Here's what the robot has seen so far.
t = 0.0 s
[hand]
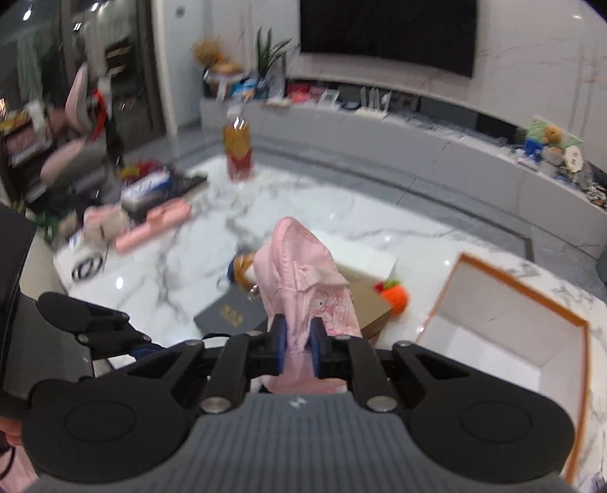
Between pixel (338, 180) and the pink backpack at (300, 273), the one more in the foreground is the pink backpack at (300, 273).
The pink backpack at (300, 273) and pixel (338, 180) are one thousand five hundred fifty millimetres apart.
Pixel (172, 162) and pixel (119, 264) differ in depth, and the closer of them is pixel (119, 264).
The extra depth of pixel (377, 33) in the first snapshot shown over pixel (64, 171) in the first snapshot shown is three hundred twenty-six millimetres.
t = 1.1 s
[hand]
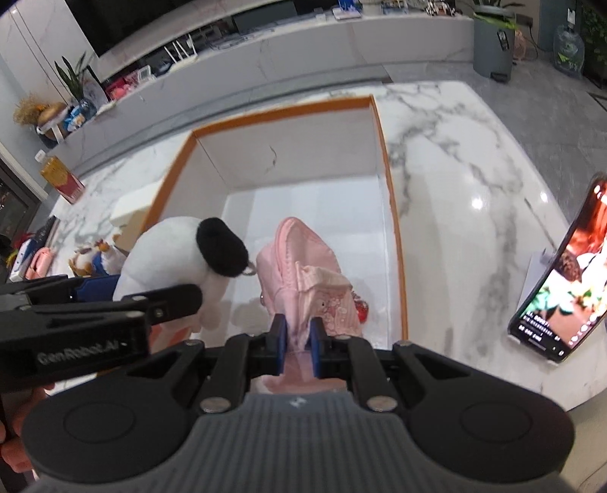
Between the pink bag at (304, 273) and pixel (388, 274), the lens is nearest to the pink bag at (304, 273).
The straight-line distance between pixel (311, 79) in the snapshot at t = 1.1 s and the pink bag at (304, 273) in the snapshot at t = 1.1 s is one thousand six hundred fifty-four millimetres.
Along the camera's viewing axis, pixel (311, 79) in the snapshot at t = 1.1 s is one thousand four hundred thirty-five millimetres out.
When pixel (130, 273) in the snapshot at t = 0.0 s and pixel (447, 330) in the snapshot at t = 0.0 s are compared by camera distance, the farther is pixel (130, 273) in the snapshot at t = 0.0 s.
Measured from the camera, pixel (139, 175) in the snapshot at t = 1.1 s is five hundred thirty-five millimetres away.
